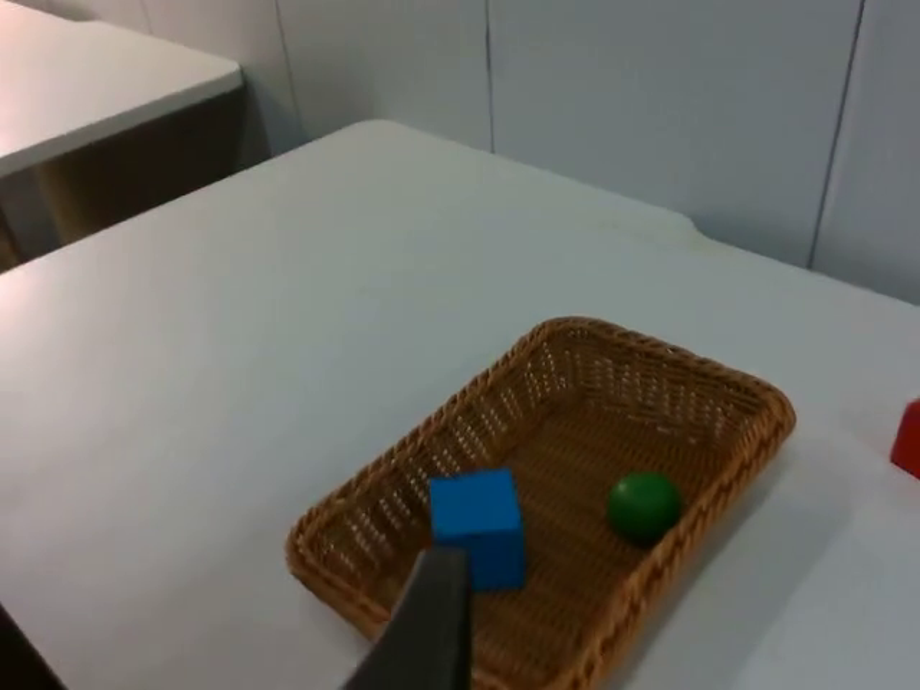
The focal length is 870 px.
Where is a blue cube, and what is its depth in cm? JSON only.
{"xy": [475, 506], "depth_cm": 49.9}
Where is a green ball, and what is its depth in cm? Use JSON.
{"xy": [643, 503], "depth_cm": 52.1}
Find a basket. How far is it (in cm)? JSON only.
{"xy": [592, 401], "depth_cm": 65.0}
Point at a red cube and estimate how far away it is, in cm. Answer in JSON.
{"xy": [906, 453], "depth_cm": 58.5}
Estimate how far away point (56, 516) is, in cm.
60.8
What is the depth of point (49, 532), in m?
0.60
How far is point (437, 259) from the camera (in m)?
0.87
